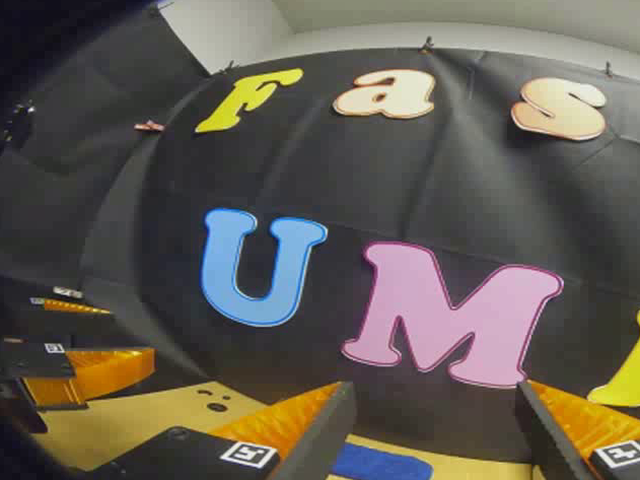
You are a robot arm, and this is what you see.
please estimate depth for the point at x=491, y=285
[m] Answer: 0.484
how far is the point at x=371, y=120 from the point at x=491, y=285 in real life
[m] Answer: 0.487
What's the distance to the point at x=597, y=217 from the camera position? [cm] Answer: 39.5
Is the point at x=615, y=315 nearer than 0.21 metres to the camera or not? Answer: no
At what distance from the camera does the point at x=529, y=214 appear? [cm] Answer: 46.8
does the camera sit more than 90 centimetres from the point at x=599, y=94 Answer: no
